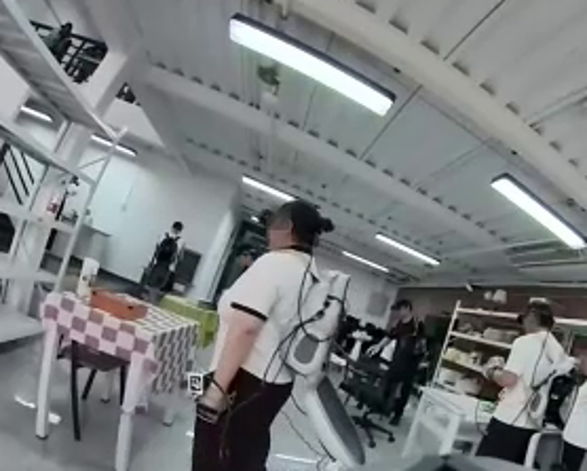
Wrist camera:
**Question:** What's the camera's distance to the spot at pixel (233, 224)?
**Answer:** 216.7 in

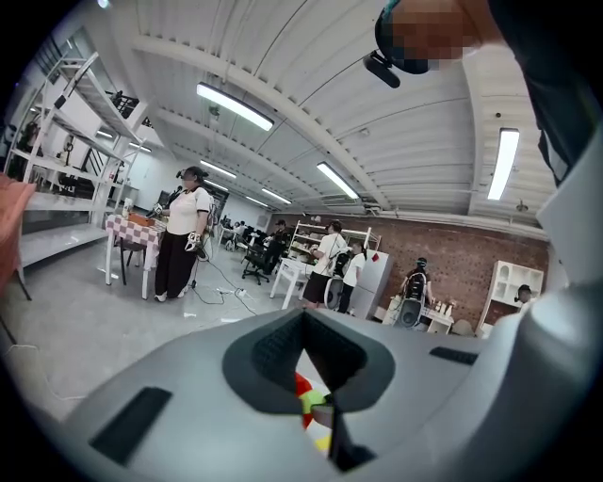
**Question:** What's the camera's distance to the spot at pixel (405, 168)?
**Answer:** 74.7 in

